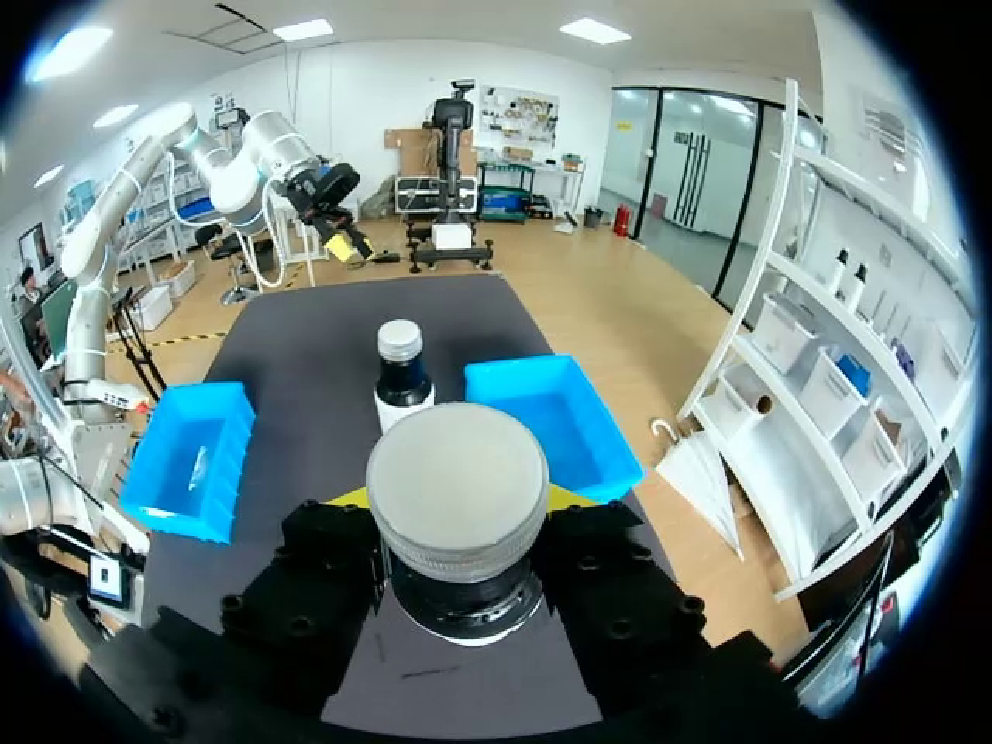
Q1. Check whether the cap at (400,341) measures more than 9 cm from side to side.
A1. No.

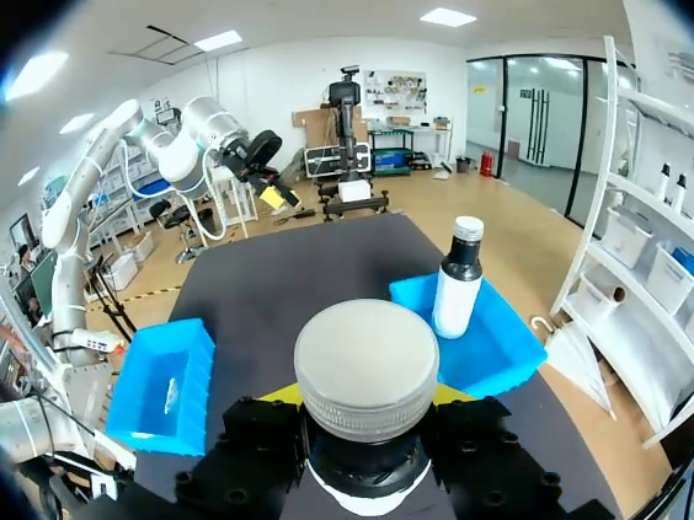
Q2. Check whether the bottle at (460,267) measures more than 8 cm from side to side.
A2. No.

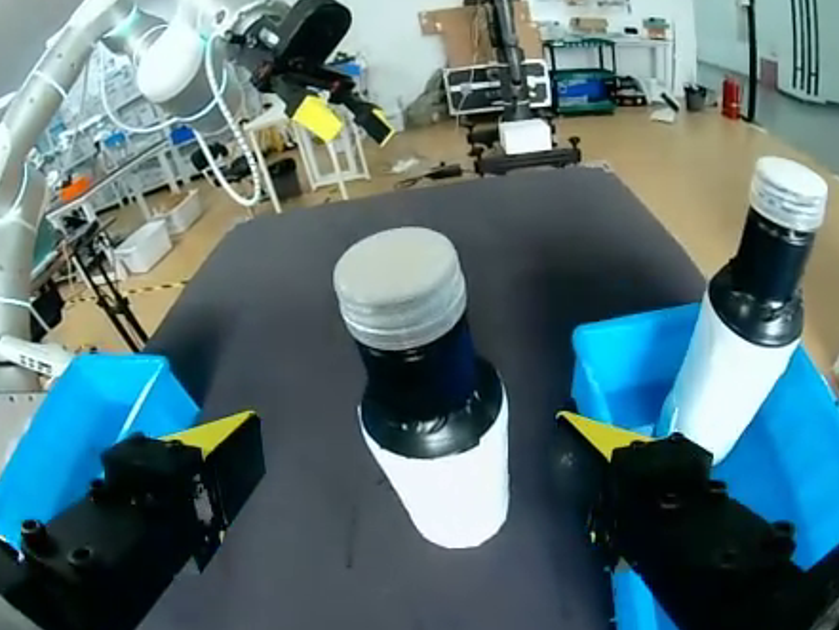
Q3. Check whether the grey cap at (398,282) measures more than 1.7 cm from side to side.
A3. Yes.

